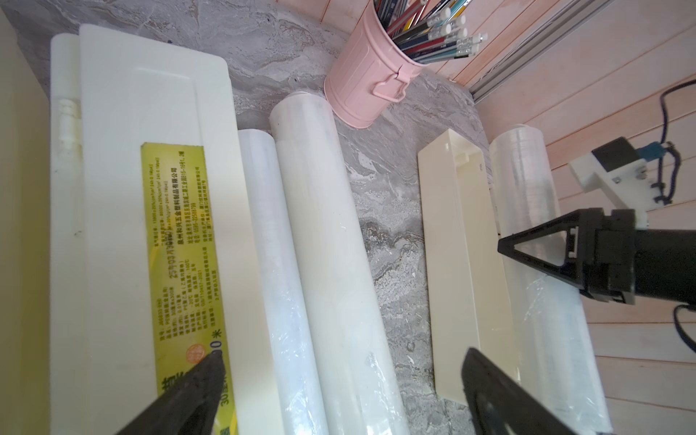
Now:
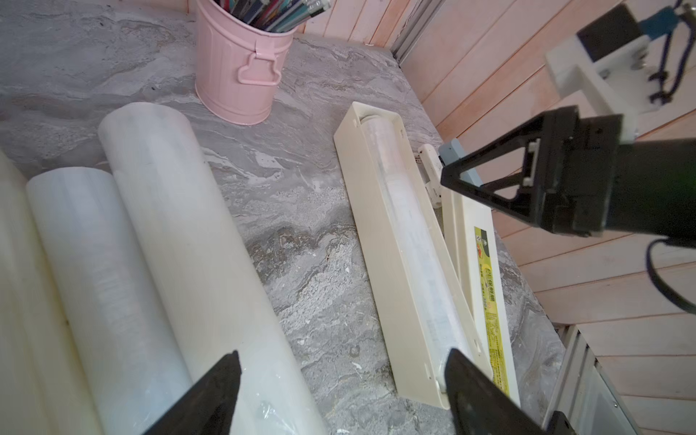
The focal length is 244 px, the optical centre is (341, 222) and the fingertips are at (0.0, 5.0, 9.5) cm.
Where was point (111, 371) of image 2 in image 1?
[268, 291]
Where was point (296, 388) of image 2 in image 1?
[386, 353]
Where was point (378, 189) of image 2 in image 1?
[458, 211]
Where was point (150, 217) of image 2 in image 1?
[302, 183]
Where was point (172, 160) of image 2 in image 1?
[324, 143]
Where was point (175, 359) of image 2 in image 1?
[302, 298]
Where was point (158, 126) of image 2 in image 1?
[317, 115]
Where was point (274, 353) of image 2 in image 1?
[375, 319]
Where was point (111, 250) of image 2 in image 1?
[274, 201]
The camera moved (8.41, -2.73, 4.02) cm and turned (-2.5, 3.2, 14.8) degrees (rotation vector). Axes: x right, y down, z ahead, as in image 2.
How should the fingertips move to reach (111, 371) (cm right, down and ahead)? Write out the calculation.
Match in image 1: (268, 291)
Lens distortion: small
Without the rotation = (268, 291) rotated by (2.5, -3.2, -14.8) degrees = (273, 299)
Disparity in x = 273 - 111 = 162 px
Pixels from centre = 273 - 341 = -68 px
Depth = (focal length · move right - pixels from centre · move ahead) / disparity = (244 · 8.41 - (-68) · 4.02) / 162 = (2052.04 - (-273.36)) / 162 = 2325.4 / 162 = 14.4 cm
Right of the camera ≈ -13.7 cm
Down from the camera ≈ 8.3 cm
From the fingertips = (right, down, depth) - fingertips = (-13.7, 8.3, 14.4) - (0.0, 5.0, 9.5) = (-13.7, 3.3, 4.9) cm
Is that point where the fingertips would close? no
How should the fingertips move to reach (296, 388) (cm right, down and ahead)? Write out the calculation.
Match in image 1: (386, 353)
Lens distortion: small
Without the rotation = (386, 353) rotated by (2.5, -3.2, -14.8) degrees = (401, 325)
Disparity in x = 401 - 296 = 105 px
Pixels from centre = 401 - 341 = 60 px
Depth = (focal length · move right - pixels from centre · move ahead) / disparity = (244 · 8.41 - 60 · 4.02) / 105 = (2052.04 - 241.2) / 105 = 1810.84 / 105 = 17.2 cm
Right of the camera ≈ -3.2 cm
Down from the camera ≈ 11.0 cm
From the fingertips = (right, down, depth) - fingertips = (-3.2, 11.0, 17.2) - (0.0, 5.0, 9.5) = (-3.2, 6.0, 7.7) cm
Is that point where the fingertips would close? no
